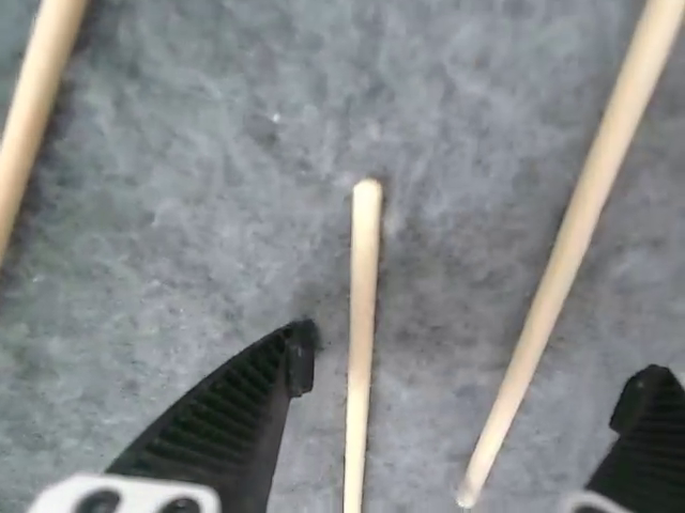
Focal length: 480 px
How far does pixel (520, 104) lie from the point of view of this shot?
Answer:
8.4 cm
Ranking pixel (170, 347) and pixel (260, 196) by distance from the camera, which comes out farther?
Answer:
Pixel (170, 347)
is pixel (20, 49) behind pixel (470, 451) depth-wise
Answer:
No
